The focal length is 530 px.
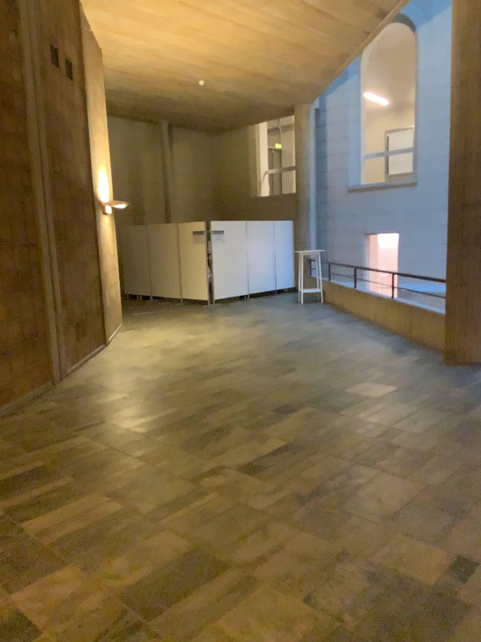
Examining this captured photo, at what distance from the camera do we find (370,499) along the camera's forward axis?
3059 mm

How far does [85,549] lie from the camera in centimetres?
266

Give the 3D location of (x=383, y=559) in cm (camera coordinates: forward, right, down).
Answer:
(250, 68, 116)

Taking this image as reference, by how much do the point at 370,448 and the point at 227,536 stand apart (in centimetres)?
144

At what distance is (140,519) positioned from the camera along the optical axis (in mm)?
2924

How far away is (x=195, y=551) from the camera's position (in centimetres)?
261

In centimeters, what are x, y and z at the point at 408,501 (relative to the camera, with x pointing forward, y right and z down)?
(301, 96, 107)

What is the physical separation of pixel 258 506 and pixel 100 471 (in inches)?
45.7

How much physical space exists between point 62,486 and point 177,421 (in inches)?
51.8

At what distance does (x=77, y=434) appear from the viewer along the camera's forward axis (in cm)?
425

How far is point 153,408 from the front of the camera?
4.84 metres

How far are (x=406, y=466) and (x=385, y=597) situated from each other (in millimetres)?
1309

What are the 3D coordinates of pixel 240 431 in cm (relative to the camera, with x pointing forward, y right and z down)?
(423, 1, 94)

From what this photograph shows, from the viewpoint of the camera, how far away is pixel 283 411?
183 inches

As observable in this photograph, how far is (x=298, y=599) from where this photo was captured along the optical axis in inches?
88.6

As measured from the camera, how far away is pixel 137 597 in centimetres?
230
